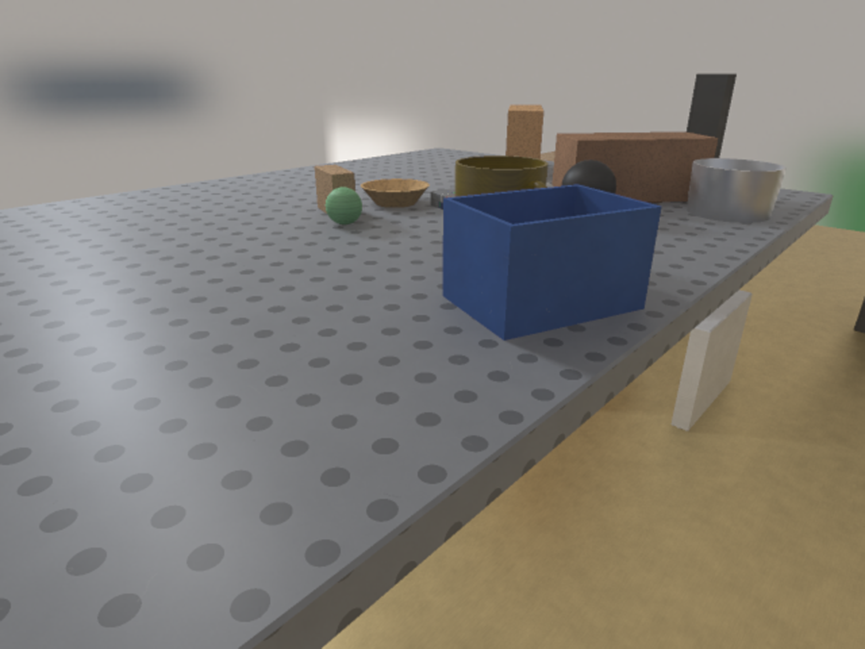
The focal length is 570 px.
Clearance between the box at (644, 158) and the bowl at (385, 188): 0.188 m
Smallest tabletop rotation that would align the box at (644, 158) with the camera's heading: 82°
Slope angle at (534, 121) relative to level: 90°
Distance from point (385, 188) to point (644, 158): 0.351 m
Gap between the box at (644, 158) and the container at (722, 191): 0.019 m
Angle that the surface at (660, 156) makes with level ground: 90°
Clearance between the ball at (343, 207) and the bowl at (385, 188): 0.058 m
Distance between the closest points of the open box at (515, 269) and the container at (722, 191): 0.293 m
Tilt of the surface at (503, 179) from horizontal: 90°
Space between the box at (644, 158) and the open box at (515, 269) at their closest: 0.286 m
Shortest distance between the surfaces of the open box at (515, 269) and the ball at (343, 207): 0.234 m
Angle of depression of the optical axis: 24°
